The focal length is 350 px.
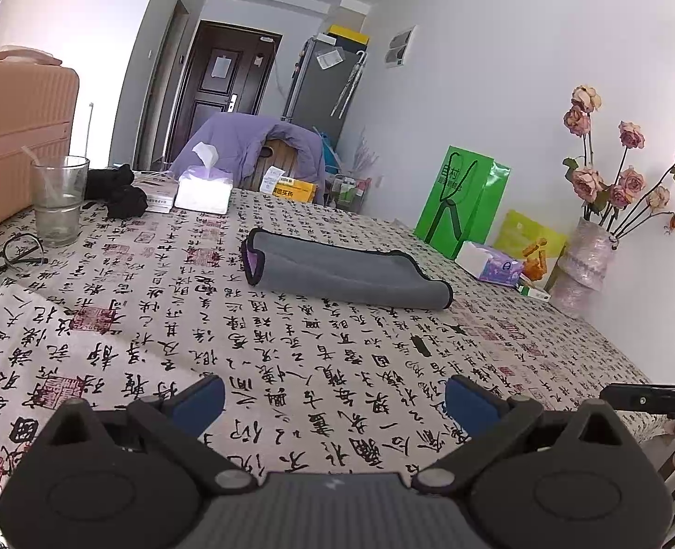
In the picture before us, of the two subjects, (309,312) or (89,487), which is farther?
(309,312)

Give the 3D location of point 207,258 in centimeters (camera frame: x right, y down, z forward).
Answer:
(-17.6, -2.3, 44.8)

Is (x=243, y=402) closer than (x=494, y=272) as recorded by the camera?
Yes

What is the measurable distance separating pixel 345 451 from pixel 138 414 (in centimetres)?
18.9

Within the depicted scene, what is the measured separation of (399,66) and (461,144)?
3.880 feet

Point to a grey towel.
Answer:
(342, 274)

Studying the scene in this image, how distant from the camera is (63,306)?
0.259 meters

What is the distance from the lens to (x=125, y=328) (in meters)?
0.271

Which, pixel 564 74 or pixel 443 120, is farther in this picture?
pixel 443 120

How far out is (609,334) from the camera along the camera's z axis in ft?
2.311

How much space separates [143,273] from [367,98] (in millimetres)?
2827

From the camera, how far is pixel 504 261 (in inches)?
28.98

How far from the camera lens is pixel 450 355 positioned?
1.336 ft

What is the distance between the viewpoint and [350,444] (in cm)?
24.0

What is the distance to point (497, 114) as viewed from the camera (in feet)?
4.057

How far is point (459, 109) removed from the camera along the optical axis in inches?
59.09

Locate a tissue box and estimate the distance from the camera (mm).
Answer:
[205, 192], 595 mm

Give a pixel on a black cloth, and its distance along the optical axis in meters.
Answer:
(121,192), 0.471 meters

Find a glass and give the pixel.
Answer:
(59, 199)

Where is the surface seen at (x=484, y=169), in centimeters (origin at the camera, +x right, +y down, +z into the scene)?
(35.8, -25.9, 76.6)

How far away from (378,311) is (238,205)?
418mm
